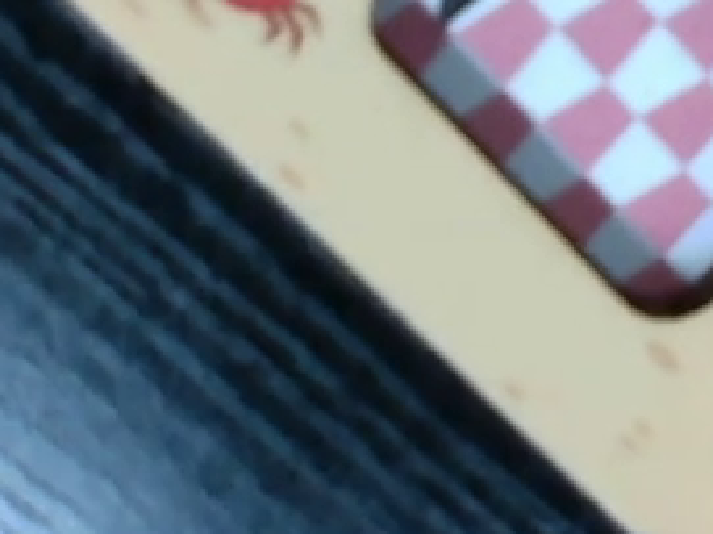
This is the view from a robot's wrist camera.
Tell me the distance from the viewpoint to pixel (311, 422). I need it in mm. Digits only. -> 118
How far is pixel (361, 211) from me, looking through this camera? I need it in mm. Digits only. -> 103
Taking depth into account, what's the distance between pixel (656, 293) and pixel (361, 211)? I need it in mm. Digits only. -> 23
depth of pixel (438, 167)
I need it in mm. Digits only. -> 102
Distance between pixel (311, 422) and pixel (438, 167) please
I need it in mm. Digits only. -> 25
